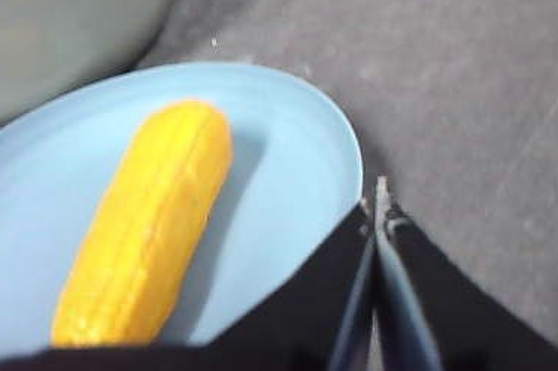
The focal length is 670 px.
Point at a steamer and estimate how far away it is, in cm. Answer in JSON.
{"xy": [23, 0], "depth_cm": 32.2}
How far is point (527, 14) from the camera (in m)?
0.398
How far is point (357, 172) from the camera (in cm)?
28.1
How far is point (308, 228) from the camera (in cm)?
28.3
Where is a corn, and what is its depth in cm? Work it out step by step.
Pixel: (148, 216)
Endpoints: (98, 210), (194, 250)
Size in the image = sqrt((194 - 98)**2 + (250 - 210)**2) = 104 px
True size ~ 4.0 cm
Distance from the camera = focal length * true size / size in the image = 670 * 4.0 / 104 = 25.8 cm
